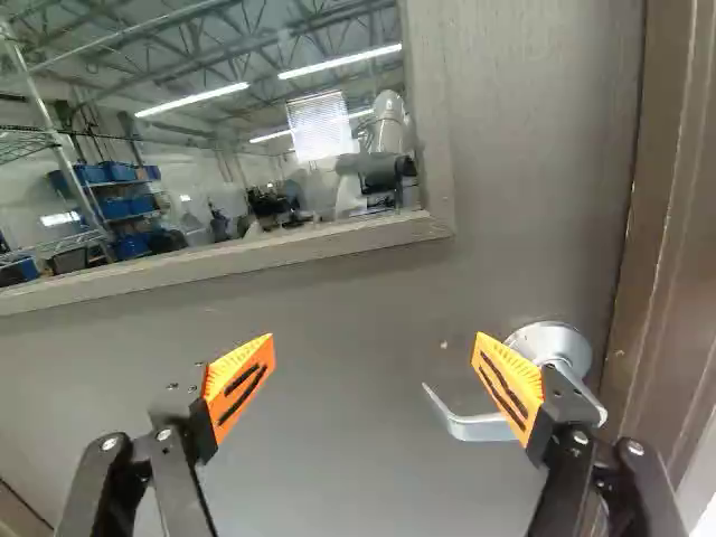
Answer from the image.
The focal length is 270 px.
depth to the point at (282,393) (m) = 0.26
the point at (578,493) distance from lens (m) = 0.08
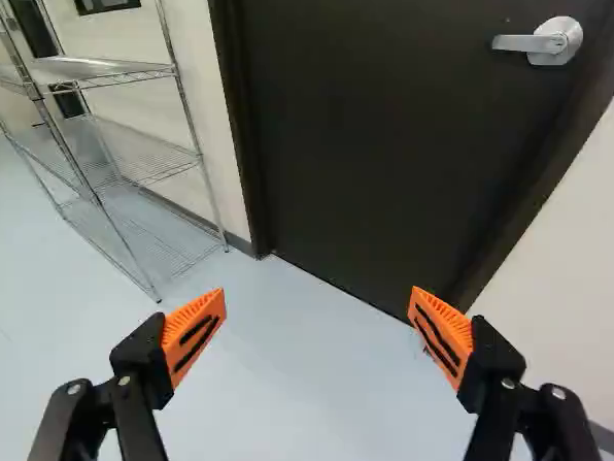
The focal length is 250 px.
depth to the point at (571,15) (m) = 0.40
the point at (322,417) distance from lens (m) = 0.74
